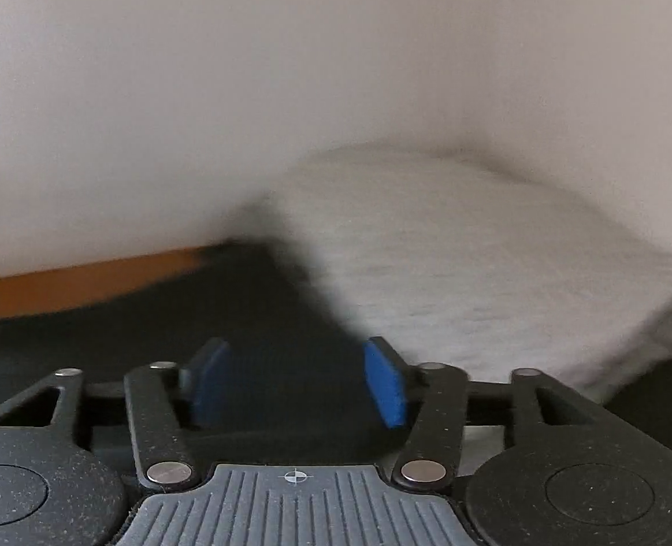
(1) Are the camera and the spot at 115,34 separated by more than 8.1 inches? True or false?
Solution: true
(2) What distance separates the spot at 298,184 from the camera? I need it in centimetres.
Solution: The spot at 298,184 sits about 37.1 centimetres away.
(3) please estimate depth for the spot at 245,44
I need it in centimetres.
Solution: About 32.9 centimetres.
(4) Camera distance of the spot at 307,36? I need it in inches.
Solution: Looks like 13.6 inches.
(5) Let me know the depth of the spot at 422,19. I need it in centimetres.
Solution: Depth: 37.5 centimetres.
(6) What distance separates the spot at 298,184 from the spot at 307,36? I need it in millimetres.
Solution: Best guess: 138 millimetres.
